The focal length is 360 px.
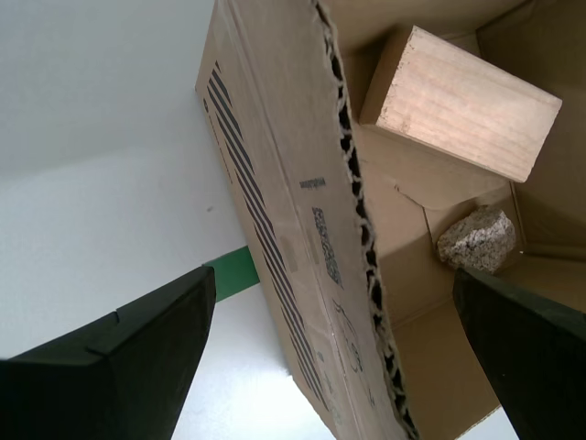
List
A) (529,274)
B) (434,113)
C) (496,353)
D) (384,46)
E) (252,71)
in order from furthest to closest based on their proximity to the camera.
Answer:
(529,274) → (384,46) → (434,113) → (252,71) → (496,353)

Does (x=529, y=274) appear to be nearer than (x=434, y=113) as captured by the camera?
No

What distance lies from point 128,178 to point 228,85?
0.307 feet

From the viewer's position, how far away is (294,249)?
0.451 feet

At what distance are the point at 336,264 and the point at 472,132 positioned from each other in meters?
0.200

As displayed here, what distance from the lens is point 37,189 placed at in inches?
7.38

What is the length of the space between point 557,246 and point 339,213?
30.4cm

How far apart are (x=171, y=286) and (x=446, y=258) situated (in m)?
0.224

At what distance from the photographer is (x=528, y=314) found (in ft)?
0.247

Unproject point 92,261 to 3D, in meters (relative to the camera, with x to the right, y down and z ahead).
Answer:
(-0.114, 0.021, 0.198)

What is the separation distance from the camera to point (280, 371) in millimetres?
238

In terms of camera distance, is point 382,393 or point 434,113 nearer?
point 382,393

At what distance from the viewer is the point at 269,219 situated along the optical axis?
15.9cm

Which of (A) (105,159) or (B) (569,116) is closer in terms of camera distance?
(A) (105,159)

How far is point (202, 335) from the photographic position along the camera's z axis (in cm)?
9.5

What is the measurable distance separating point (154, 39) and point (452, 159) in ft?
0.690

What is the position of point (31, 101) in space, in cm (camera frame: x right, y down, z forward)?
(-13.9, -6.4, 18.6)

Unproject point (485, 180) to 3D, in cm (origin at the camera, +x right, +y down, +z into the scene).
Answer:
(15.1, -3.5, 29.0)

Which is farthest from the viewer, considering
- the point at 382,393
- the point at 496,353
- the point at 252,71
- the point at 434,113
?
the point at 434,113

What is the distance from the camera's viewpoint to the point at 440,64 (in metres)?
0.215

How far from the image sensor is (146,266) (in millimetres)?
208

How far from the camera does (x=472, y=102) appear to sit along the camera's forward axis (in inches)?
8.91

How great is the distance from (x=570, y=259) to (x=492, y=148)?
0.401ft
